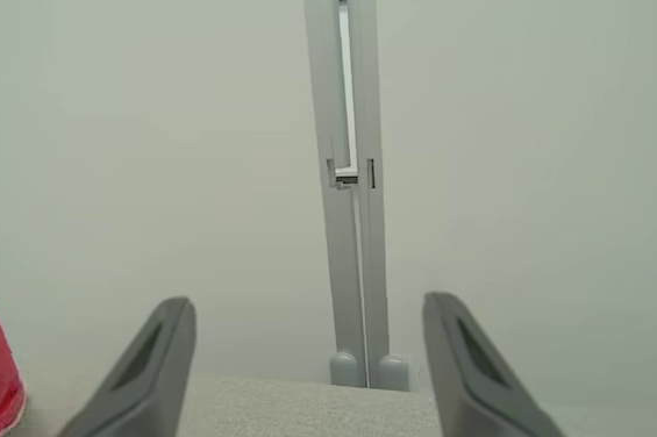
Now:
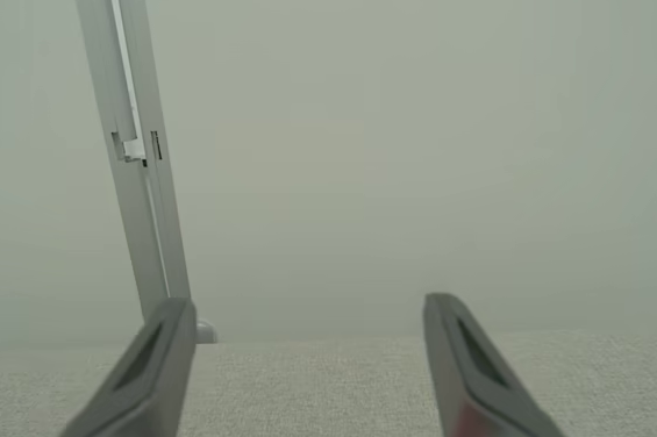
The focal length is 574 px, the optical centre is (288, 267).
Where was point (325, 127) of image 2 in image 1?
[564, 160]
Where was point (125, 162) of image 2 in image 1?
[336, 189]
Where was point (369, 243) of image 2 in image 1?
[603, 294]
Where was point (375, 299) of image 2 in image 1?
[602, 357]
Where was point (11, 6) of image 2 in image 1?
[241, 32]
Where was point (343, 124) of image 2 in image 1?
[587, 159]
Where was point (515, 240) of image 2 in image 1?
out of view
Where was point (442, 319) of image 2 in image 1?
on the gripper
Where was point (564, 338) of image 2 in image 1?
out of view
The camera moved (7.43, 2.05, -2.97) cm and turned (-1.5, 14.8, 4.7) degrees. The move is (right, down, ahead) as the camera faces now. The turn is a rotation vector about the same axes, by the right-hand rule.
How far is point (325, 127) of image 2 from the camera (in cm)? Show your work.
Match in image 1: (564, 160)
Lens distortion: small
With the camera's turn undone = (564, 160) rotated by (1.5, -14.8, -4.7) degrees = (390, 139)
Shift in x = 390 − 325 = 65 px
Pixels from centre = 390 − 288 = 102 px
Depth = (focal length × move right − pixels from centre × move ahead) / shift = (574 × 7.43 − 102 × (-2.97)) / 65 = (4264.82 − (-302.94)) / 65 = 4567.76 / 65 = 70.3 cm
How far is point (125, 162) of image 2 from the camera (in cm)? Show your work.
Match in image 1: (336, 189)
Lens distortion: small
With the camera's turn undone = (336, 189) rotated by (1.5, -14.8, -4.7) degrees = (179, 175)
Shift in x = 179 − 125 = 54 px
Pixels from centre = 179 − 288 = -109 px
Depth = (focal length × move right − pixels from centre × move ahead) / shift = (574 × 7.43 − (-109) × (-2.97)) / 54 = (4264.82 − 323.73) / 54 = 3941.09 / 54 = 73.0 cm
